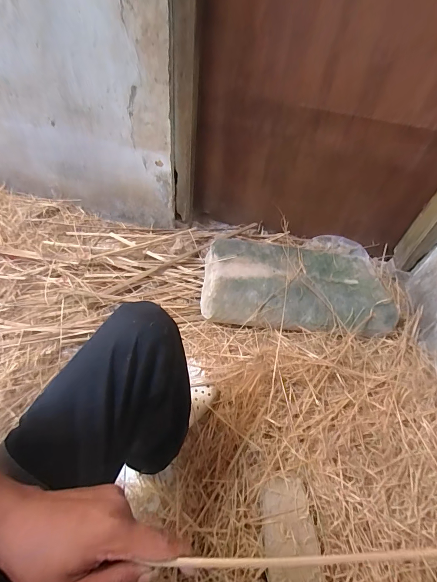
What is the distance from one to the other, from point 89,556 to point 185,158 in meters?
1.040

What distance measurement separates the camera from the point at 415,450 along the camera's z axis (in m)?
0.775

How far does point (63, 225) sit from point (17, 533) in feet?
3.889

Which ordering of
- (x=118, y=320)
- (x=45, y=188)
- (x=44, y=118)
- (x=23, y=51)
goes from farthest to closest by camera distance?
(x=45, y=188) → (x=44, y=118) → (x=23, y=51) → (x=118, y=320)

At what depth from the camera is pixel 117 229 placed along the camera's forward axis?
1274 mm

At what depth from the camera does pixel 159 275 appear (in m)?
1.126

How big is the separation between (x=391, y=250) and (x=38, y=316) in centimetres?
125.8

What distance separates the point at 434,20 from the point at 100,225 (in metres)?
1.168

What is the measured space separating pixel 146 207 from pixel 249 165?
16.47 inches

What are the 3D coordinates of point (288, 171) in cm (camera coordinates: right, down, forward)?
(24.6, -42.0, 114.3)

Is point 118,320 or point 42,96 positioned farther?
point 42,96

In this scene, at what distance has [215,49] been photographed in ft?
2.891

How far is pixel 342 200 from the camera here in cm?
116.6

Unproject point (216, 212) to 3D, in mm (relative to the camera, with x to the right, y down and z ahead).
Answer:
(-6, -325, 1336)

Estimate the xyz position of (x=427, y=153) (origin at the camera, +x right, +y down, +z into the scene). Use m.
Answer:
(0.633, -0.418, 0.985)

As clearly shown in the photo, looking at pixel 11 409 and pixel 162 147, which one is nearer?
pixel 11 409

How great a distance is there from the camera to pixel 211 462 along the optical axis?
0.777 meters

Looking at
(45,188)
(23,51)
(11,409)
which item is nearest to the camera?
(11,409)

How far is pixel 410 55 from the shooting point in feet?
2.738

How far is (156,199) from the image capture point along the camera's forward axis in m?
1.202

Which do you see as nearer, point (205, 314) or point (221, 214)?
point (205, 314)

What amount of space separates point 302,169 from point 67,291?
888mm

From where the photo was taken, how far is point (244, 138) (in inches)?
42.96
